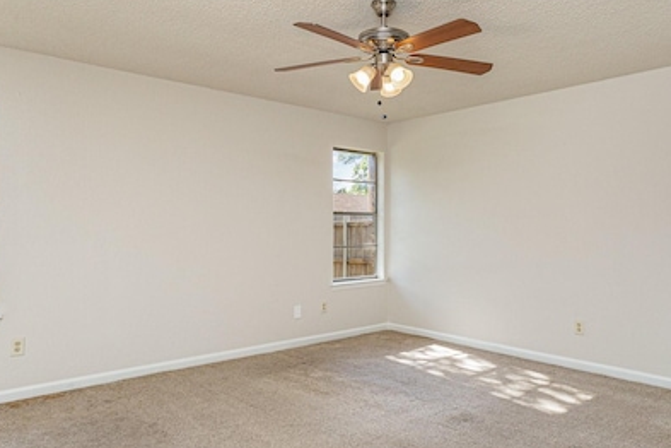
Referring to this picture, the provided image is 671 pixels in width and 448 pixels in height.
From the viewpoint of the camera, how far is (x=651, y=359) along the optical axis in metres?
4.00

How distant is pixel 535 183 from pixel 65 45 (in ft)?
13.0

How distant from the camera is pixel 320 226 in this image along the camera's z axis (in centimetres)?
560

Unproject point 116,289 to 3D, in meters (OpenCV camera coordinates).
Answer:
(-1.76, 0.53, 4.27)

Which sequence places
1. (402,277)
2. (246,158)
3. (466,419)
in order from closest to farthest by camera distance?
(466,419), (246,158), (402,277)

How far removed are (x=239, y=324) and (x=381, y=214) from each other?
2221 millimetres

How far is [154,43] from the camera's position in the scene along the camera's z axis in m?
3.63

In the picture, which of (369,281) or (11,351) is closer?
(11,351)

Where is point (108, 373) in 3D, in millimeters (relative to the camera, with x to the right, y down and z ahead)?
(-1799, 1192, 4198)

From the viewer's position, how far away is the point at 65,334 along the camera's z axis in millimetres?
4025

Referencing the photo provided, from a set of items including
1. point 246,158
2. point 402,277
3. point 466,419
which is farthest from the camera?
point 402,277

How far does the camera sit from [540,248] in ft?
15.6

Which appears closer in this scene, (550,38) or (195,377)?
(550,38)

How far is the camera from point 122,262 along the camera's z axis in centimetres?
430

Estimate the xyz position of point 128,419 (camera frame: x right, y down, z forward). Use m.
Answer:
(-1.33, 1.26, 3.39)

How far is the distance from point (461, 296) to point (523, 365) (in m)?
1.03

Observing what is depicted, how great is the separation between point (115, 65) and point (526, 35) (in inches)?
120

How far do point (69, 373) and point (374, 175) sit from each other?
379cm

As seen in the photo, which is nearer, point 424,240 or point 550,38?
point 550,38

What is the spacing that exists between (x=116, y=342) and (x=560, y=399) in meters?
3.47

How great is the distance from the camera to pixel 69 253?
405cm

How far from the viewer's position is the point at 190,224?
4675 mm

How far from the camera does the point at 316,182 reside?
5568 millimetres
